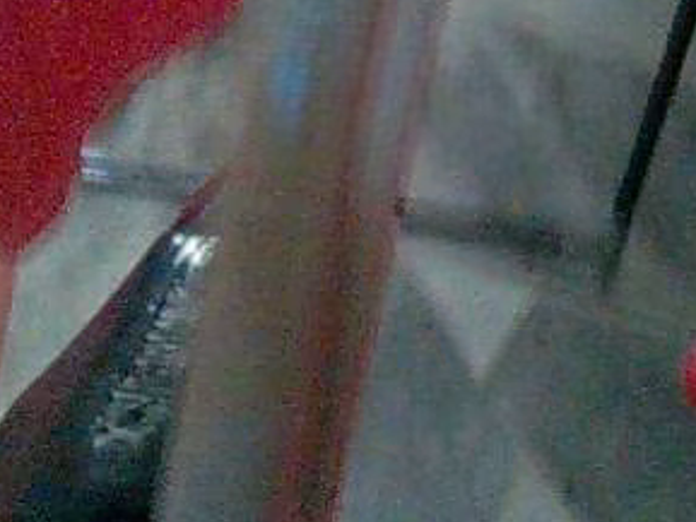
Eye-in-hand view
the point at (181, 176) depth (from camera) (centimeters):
86.1
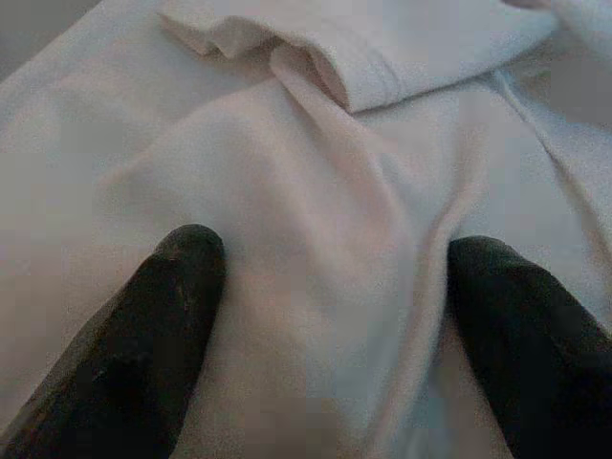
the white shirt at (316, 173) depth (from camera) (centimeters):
9.6
